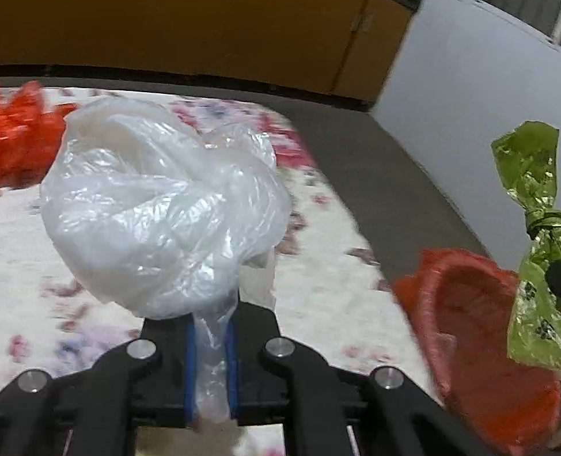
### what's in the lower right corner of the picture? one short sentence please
it's a red open container, like a bin or basket.

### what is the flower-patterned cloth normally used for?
covering a table

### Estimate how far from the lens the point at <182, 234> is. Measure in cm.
It's about 9.0 centimeters away.

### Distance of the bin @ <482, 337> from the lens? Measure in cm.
The camera is 46.3 centimeters from the bin @ <482, 337>.

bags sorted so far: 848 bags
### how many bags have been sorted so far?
848 bags

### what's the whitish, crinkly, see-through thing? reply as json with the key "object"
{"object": "plastic bag"}

